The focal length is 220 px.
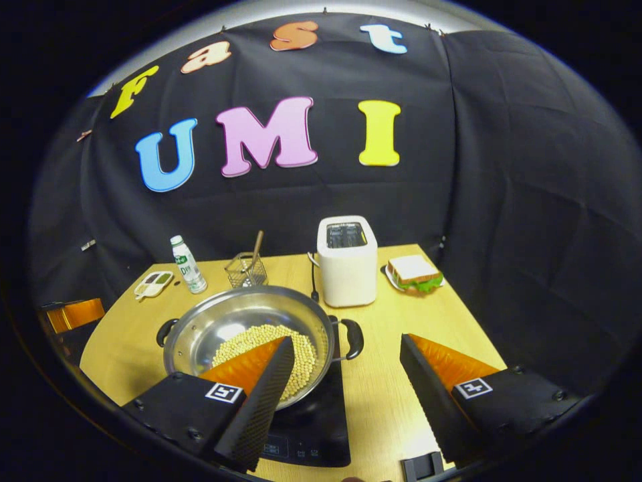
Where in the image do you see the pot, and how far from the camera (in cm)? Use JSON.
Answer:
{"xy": [249, 335], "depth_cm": 35.6}

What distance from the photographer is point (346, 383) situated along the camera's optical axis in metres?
0.283

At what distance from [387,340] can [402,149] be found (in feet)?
2.521

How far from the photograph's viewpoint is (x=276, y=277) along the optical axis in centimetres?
65.4

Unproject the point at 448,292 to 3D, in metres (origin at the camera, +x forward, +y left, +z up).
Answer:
(0.456, -0.317, -0.146)

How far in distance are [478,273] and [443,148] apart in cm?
65.3

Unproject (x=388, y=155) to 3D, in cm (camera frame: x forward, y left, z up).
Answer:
(75.5, -25.9, 38.5)

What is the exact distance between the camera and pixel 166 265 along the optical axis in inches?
32.05

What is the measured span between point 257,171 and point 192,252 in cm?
51.9

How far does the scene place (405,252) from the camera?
67.6 cm

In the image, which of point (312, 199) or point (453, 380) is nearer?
point (453, 380)

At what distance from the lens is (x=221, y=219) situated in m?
0.837

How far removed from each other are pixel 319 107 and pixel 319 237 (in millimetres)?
583

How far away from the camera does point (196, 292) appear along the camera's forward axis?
60.0 cm

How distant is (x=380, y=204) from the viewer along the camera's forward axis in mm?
849

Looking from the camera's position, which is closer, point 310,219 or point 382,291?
point 382,291

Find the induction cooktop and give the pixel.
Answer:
(312, 428)

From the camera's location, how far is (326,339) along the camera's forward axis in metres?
0.268

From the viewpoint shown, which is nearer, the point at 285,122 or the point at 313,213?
the point at 285,122
